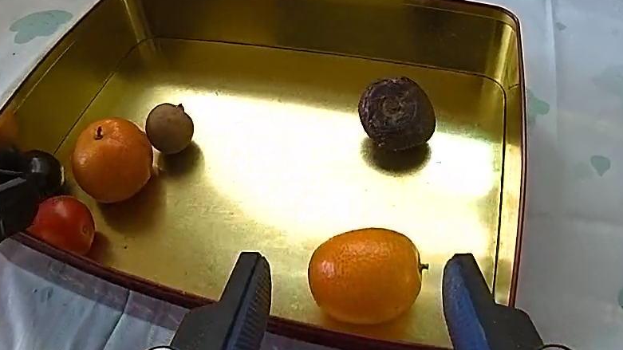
[request] Plotting raw top-origin pixel (x, y) centers on a standard y-up chart, which point sits nearer the chart's top, the orange at (364,277) or the dark fruit at (396,112)?
[reply] The orange.
[request] If this photo were flipped upside down, would the orange at (364,277) appear above the dark fruit at (396,112)?
[reply] Yes.
